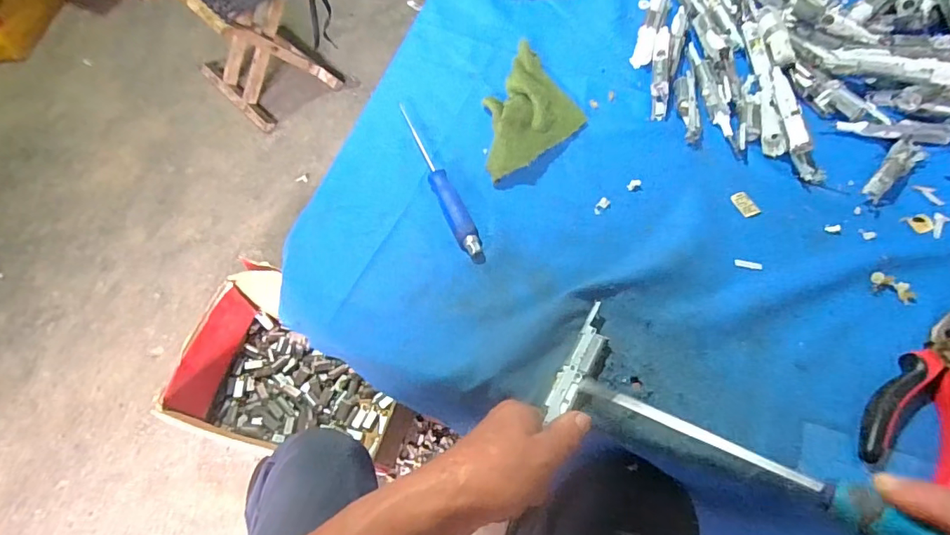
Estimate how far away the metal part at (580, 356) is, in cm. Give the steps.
Opposite edges: (601, 303), (545, 410)
Real span across the view: about 9.1 cm
Span in the image = sqrt((601 - 545)^2 + (410 - 303)^2) = 121 px
Focal length: about 490 px
Distance = focal length * real span / span in the image = 490 * 9.1 / 121 = 36.9 cm
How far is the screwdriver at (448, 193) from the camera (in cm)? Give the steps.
Opposite edges: (401, 104), (480, 264)
Real span across the view: about 16.4 cm
Span in the image = sqrt((480 - 401)^2 + (264 - 104)^2) = 178 px
Distance = focal length * real span / span in the image = 490 * 16.4 / 178 = 45.1 cm
